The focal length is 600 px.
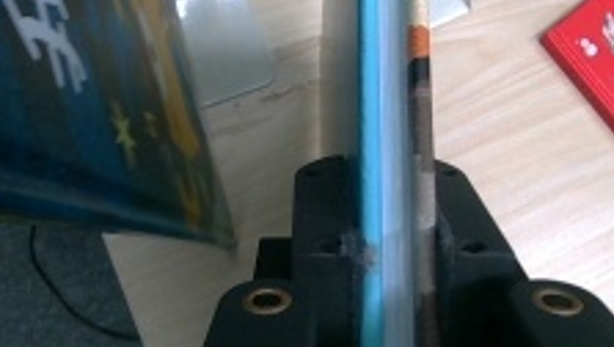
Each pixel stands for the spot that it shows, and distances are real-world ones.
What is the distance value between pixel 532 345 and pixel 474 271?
0.58 inches

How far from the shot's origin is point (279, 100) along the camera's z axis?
360 millimetres

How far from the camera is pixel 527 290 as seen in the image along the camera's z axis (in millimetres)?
74

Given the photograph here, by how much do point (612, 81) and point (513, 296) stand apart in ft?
1.236

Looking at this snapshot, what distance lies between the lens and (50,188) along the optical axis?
0.109 meters

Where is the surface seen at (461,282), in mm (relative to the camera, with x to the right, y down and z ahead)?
(20, 14, 78)

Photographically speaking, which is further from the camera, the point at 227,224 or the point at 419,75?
the point at 227,224

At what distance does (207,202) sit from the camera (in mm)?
273

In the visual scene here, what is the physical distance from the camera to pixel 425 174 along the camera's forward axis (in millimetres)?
82

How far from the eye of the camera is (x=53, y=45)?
0.416ft

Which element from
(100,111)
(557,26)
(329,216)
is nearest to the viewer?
(329,216)

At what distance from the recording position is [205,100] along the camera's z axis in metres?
0.349

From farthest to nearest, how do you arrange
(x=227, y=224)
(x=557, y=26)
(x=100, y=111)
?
(x=557, y=26), (x=227, y=224), (x=100, y=111)

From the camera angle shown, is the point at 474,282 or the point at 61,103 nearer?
the point at 474,282

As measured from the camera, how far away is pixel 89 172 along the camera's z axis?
13.0 centimetres

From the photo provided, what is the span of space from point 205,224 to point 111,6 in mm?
98

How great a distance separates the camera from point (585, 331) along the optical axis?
6.6 cm

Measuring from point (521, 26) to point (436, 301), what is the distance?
0.369m

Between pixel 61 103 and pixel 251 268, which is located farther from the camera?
pixel 251 268

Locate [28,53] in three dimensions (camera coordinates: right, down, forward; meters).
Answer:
(-0.052, -0.022, 0.112)

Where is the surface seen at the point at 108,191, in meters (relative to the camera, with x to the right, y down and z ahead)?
(-0.046, 0.004, 0.140)

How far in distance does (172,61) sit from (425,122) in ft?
0.726

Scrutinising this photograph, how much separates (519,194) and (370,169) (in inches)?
12.61
